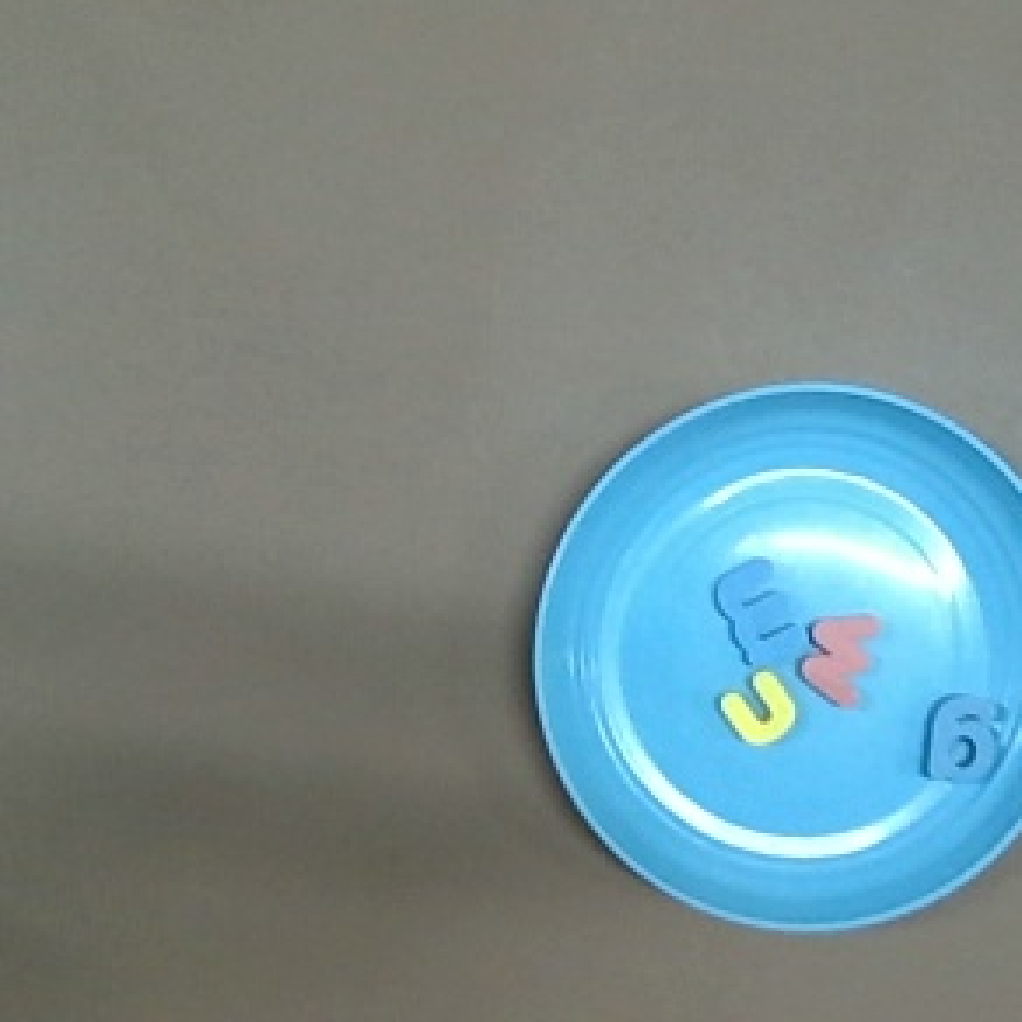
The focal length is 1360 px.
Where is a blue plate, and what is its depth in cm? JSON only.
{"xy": [806, 656], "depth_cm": 49.8}
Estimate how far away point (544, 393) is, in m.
0.50
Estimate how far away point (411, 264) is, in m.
0.49
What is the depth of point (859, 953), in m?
0.52
